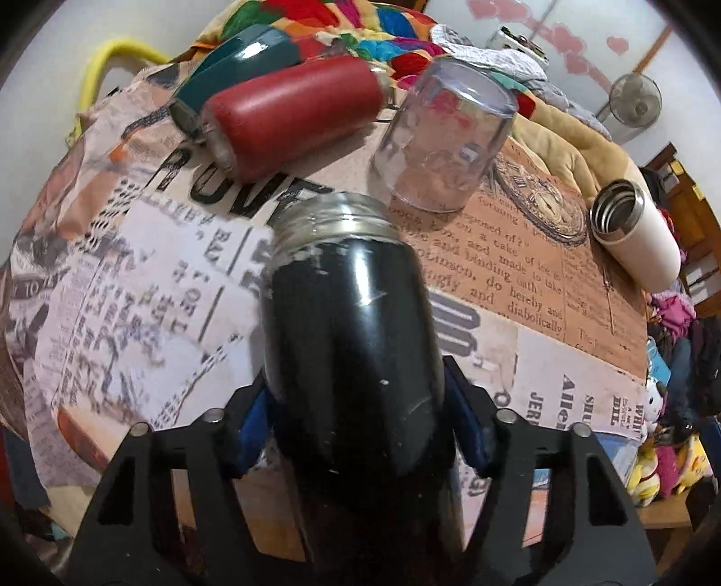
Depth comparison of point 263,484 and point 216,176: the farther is point 216,176.
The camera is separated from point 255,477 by 4.0 in.
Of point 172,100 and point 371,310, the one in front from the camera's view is point 371,310.
